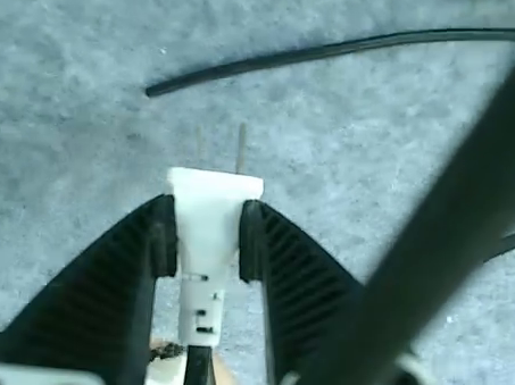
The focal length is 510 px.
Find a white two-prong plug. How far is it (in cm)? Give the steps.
Position in the image: (210, 186)
Edges: (197, 345), (216, 172)
Size in the image = √((216 - 197)² + (345 - 172)²) = 174 px
Real size ≈ 4.3 cm
Distance = focal length · real size / size in the image = 510 · 4.3 / 174 = 12.6 cm
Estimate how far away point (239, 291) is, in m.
0.205
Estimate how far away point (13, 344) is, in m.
0.080
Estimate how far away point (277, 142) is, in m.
0.159
